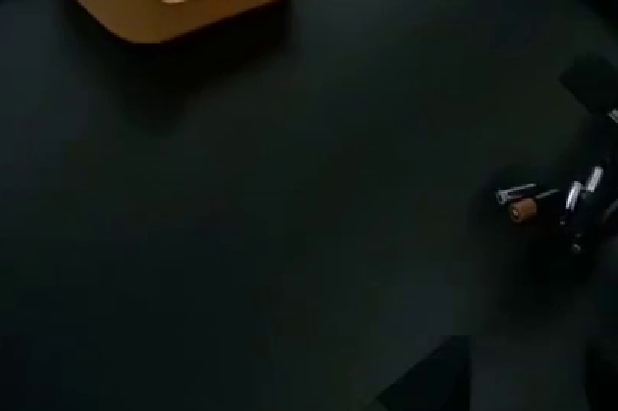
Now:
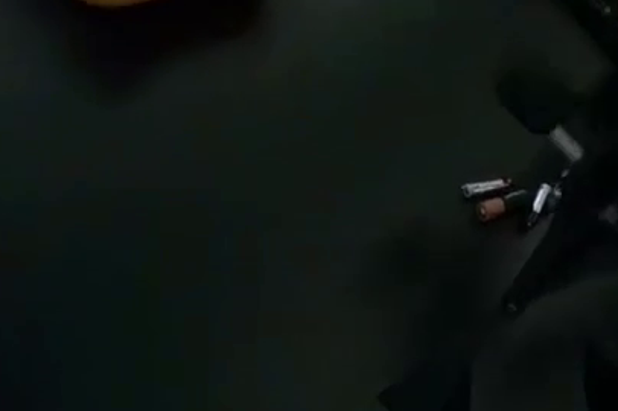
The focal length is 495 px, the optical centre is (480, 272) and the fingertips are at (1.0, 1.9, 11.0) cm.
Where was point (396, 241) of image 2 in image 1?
[432, 250]
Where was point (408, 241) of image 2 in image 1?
[443, 249]
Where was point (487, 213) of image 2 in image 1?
[520, 214]
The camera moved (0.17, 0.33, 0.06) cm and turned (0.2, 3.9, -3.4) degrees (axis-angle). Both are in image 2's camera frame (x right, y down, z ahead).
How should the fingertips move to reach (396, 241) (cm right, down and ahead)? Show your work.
In image 1: (432, 250)
Lens distortion: small
With the camera's turn undone = (432, 250) rotated by (-0.2, -3.9, 3.4) degrees = (399, 248)
Parallax in y = 248 - 241 = 7 px, too small to triangulate
Estimated depth: about 32.8 cm
Right of the camera = (x - centre x) * depth / focal length = (396 - 480) * 32.8 / 495 = -5.6 cm
Down from the camera = (y - centre y) * depth / focal length = (241 - 272) * 32.8 / 495 = -2.1 cm
Offset = (right, down, depth) - fingertips = (-5.6, -2.1, 32.8) - (1.0, 1.9, 11.0) = (-6.6, -4.0, 21.8) cm
If I closed now, would that point be between the fingertips? no
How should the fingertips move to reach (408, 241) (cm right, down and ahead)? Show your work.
In image 1: (443, 249)
Lens distortion: small
With the camera's turn undone = (443, 249) rotated by (-0.2, -3.9, 3.4) degrees = (410, 247)
Parallax in y = 247 - 241 = 6 px, too small to triangulate
Estimated depth: about 33.2 cm
Right of the camera = (x - centre x) * depth / focal length = (408 - 480) * 33.2 / 495 = -4.8 cm
Down from the camera = (y - centre y) * depth / focal length = (241 - 272) * 33.2 / 495 = -2.1 cm
Offset = (right, down, depth) - fingertips = (-4.8, -2.1, 33.2) - (1.0, 1.9, 11.0) = (-5.8, -4.0, 22.2) cm
If I closed now, would that point be between the fingertips? no
